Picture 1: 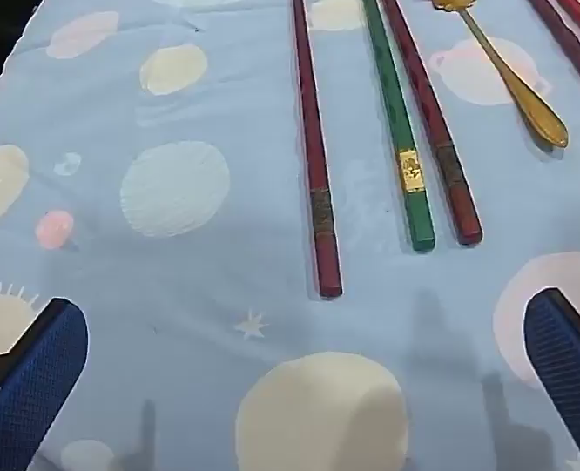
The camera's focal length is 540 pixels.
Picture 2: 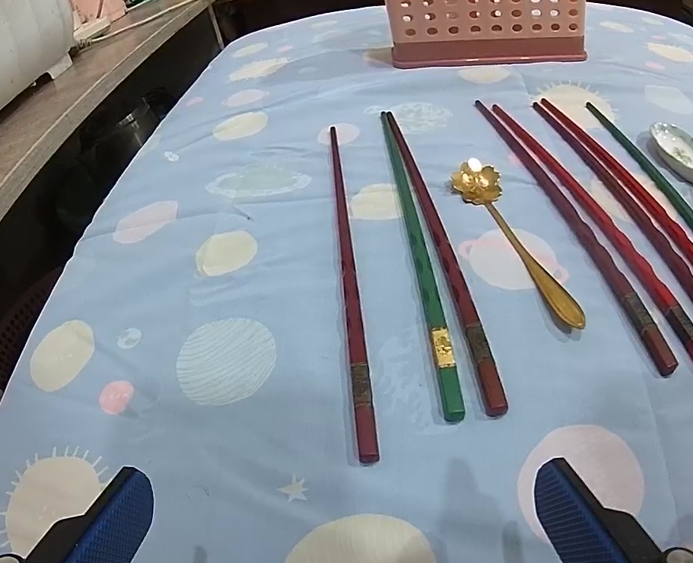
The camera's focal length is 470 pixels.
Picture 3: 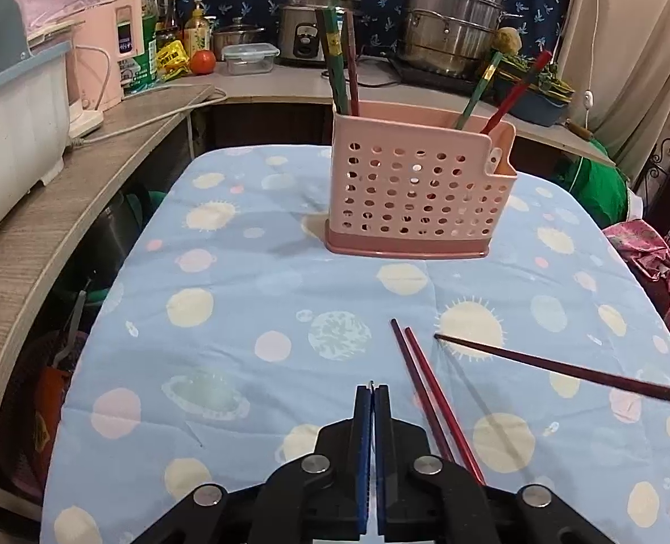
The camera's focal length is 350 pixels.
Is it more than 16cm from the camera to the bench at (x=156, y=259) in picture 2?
yep

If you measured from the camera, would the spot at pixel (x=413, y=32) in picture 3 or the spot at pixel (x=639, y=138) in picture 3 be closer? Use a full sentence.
The nearer to the camera, of the spot at pixel (x=413, y=32) in picture 3 and the spot at pixel (x=639, y=138) in picture 3, is the spot at pixel (x=413, y=32) in picture 3.

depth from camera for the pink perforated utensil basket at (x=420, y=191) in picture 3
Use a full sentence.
Relative to the camera, the pink perforated utensil basket at (x=420, y=191) in picture 3 sits at a depth of 31.3cm.

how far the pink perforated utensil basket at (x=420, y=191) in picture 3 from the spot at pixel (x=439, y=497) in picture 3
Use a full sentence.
The spot at pixel (x=439, y=497) in picture 3 lies at a distance from the pink perforated utensil basket at (x=420, y=191) in picture 3 of about 28.7cm.

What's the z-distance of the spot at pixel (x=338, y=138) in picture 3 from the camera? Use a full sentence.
The camera's distance to the spot at pixel (x=338, y=138) in picture 3 comes out to 28.5cm.

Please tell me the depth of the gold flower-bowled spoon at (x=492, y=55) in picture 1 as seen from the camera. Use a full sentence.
From where the picture was taken, the gold flower-bowled spoon at (x=492, y=55) in picture 1 is about 21.2cm away.

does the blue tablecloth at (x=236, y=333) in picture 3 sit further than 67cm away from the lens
nope

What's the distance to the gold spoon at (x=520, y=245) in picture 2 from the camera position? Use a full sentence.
The picture puts the gold spoon at (x=520, y=245) in picture 2 at a depth of 21.7cm.

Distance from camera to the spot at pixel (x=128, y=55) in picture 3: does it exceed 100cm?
nope

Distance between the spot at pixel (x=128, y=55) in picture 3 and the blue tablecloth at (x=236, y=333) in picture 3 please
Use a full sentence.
As the crow flies, the spot at pixel (x=128, y=55) in picture 3 to the blue tablecloth at (x=236, y=333) in picture 3 is 67.1cm.

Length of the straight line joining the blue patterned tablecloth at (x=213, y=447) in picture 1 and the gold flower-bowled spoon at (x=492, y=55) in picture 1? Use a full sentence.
The gold flower-bowled spoon at (x=492, y=55) in picture 1 lies at a distance from the blue patterned tablecloth at (x=213, y=447) in picture 1 of about 19.0cm.

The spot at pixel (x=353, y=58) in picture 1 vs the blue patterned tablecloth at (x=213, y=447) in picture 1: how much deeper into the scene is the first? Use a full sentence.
Behind the blue patterned tablecloth at (x=213, y=447) in picture 1, at a greater camera distance, sits the spot at pixel (x=353, y=58) in picture 1, by 6.7cm.

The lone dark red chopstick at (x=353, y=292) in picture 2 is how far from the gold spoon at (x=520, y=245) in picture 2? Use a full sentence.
The segment joining the gold spoon at (x=520, y=245) in picture 2 and the lone dark red chopstick at (x=353, y=292) in picture 2 has a length of 8.5cm.

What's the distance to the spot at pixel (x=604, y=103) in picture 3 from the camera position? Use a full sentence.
The spot at pixel (x=604, y=103) in picture 3 has a depth from the camera of 97.8cm.

